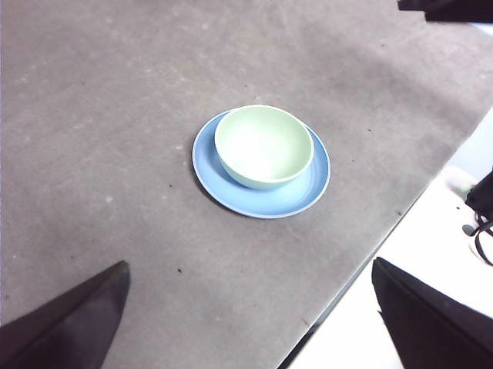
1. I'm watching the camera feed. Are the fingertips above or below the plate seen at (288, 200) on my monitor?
below
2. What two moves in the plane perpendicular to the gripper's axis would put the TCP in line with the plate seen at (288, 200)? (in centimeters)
right by 4.9 cm; down by 11.9 cm
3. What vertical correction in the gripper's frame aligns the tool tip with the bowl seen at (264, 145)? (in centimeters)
down by 6.1 cm
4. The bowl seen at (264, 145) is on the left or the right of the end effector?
right
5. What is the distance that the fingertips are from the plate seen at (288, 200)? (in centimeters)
36.5 cm
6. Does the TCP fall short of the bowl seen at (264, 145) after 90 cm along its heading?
no
